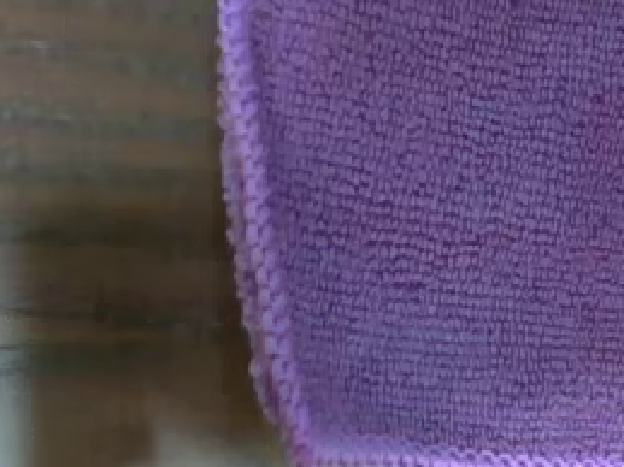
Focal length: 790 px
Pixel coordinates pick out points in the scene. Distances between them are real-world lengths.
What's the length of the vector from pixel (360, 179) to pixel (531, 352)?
Roughly 3.9 centimeters.
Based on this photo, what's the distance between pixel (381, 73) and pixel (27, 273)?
5.7 centimeters or so.
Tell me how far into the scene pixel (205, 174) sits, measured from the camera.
I'd estimate 11.4 centimeters.
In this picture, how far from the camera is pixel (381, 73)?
Roughly 11.6 centimeters from the viewpoint.
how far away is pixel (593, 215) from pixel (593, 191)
About 0.4 centimeters apart.
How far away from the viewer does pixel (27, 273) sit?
Depth: 11.2 centimeters.
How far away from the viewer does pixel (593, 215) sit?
Estimated at 12.0 centimeters.
